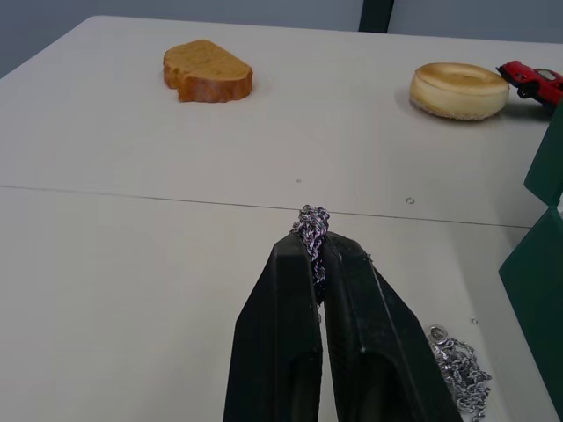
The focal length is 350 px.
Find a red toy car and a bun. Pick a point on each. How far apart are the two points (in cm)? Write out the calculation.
Red toy car: pixel (530, 80), depth ≈ 32.5 cm
Bun: pixel (458, 89), depth ≈ 32.4 cm
Gap across the image ≈ 7.0 cm
Depth gap = 32.5 − 32.4 = 0.1 cm
Total distance = √(gap across the image² + depth gap²) = √(7.0² + 0.1²) = 7.0 cm
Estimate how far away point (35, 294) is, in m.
0.198
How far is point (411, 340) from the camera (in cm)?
6.1
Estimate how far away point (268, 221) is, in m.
0.245
